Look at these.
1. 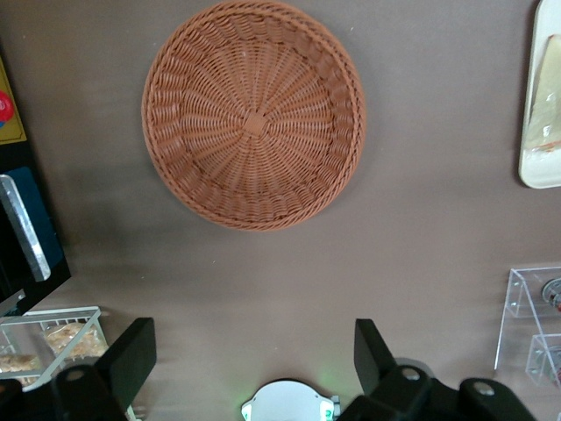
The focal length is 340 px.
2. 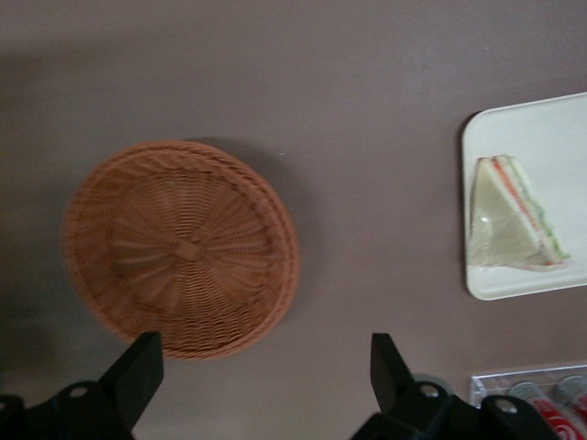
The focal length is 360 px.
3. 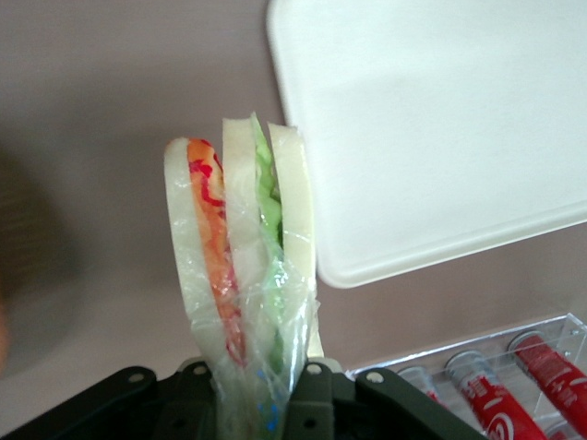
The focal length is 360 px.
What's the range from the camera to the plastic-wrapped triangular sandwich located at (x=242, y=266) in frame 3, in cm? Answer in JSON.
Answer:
{"result_cm": 12.3}
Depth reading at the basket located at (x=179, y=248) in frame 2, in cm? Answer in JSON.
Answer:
{"result_cm": 47.8}
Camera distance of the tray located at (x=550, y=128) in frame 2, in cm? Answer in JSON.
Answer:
{"result_cm": 44.3}
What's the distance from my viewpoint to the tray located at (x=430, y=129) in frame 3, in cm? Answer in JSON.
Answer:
{"result_cm": 30.2}
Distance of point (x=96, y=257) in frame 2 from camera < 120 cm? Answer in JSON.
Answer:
{"result": true}
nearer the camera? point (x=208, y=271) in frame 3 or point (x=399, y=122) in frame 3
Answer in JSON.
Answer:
{"result": "point (x=208, y=271) in frame 3"}
